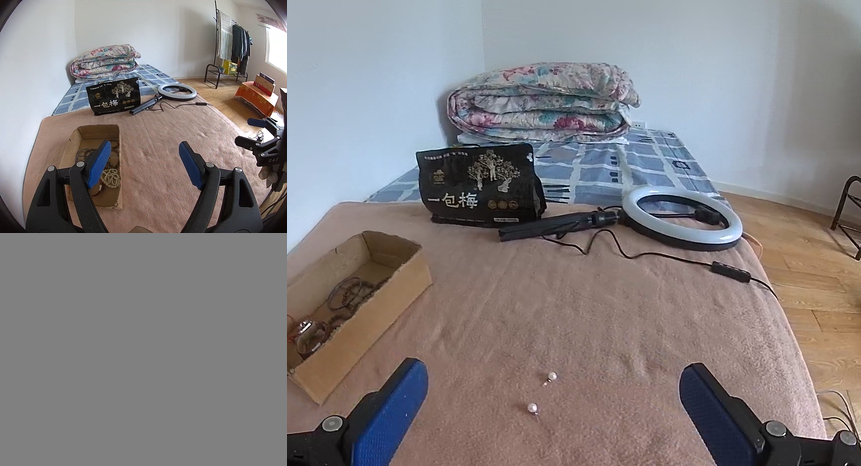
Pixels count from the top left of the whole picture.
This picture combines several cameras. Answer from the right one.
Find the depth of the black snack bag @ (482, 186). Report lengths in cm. Relative to the camera, the black snack bag @ (482, 186) sits at a depth of 51.5 cm.
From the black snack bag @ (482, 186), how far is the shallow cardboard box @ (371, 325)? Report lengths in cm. The straight-line distance between the black snack bag @ (482, 186) and the shallow cardboard box @ (371, 325) is 30.4 cm.
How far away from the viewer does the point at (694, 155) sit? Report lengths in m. The point at (694, 155) sits 1.564 m from the camera.
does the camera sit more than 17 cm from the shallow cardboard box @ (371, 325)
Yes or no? yes
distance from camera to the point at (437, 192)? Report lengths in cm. From the lens, the point at (437, 192) is about 53.0 cm away.
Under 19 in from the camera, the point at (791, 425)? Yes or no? yes
